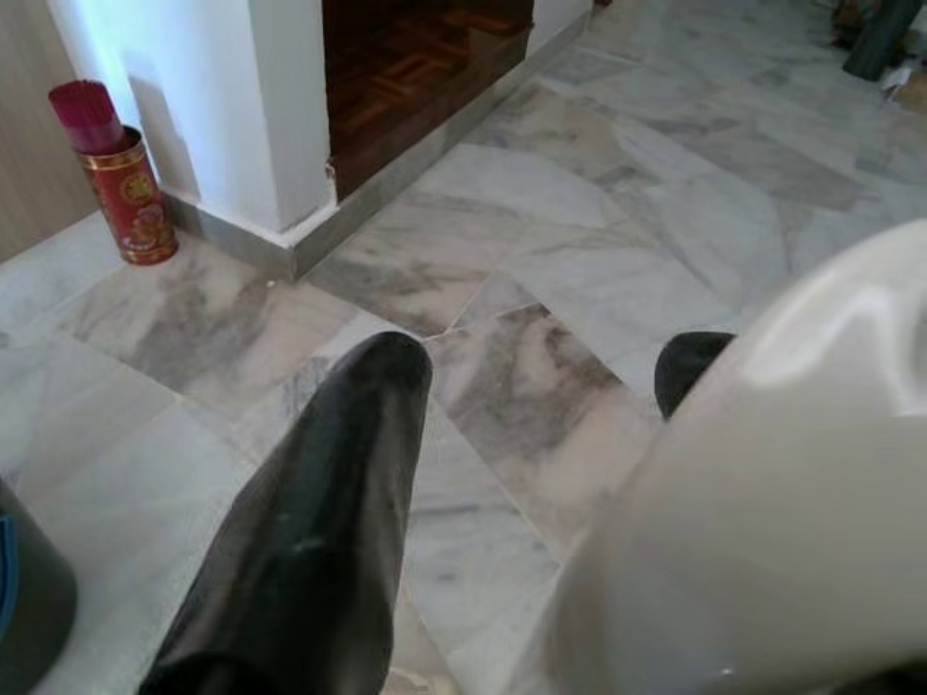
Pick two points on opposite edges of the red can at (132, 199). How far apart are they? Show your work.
Physical size ≈ 9.7 cm
Edges: (104, 212), (158, 188)
Size in pixels = √((158 - 104)² + (212 - 188)²) = 59 px
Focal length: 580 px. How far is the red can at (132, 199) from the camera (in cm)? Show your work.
Distance = focal length · physical size / size in pixels = 580 · 9.7 / 59 = 95.4 cm
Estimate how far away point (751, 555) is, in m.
0.067
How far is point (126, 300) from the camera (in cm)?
102.1
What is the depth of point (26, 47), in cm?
93.6
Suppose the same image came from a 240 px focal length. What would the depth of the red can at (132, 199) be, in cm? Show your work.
Distance = focal length · physical size / size in pixels = 240 · 9.7 / 59 = 39.5 cm
